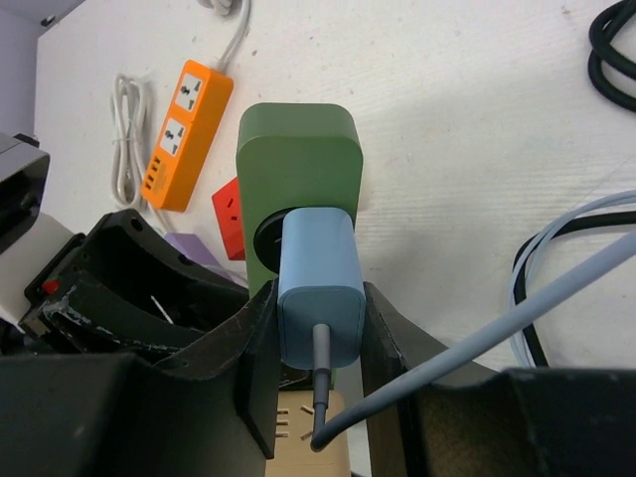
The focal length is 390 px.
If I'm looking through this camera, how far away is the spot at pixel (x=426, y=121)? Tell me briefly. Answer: From where the picture was taken, the spot at pixel (x=426, y=121) is about 28.5 cm away.
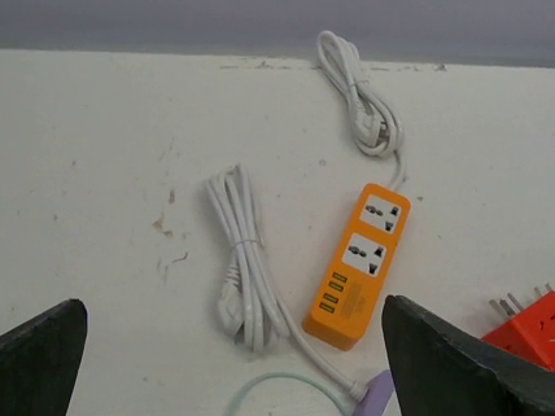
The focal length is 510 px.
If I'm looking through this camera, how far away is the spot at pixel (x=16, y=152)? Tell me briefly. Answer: From where the picture was taken, the spot at pixel (x=16, y=152) is about 48.5 cm away.
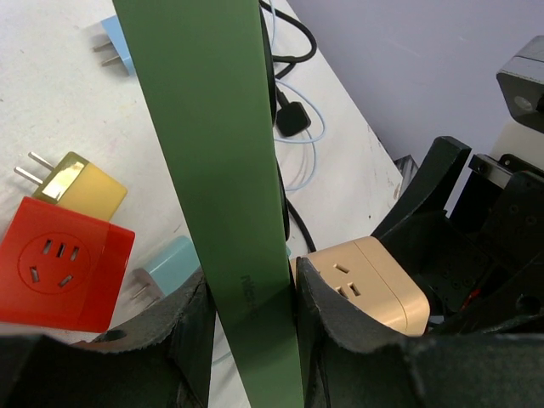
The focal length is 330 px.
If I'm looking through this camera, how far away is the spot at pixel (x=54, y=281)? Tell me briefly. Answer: From where the picture was taken, the spot at pixel (x=54, y=281) is about 16.3 cm away.
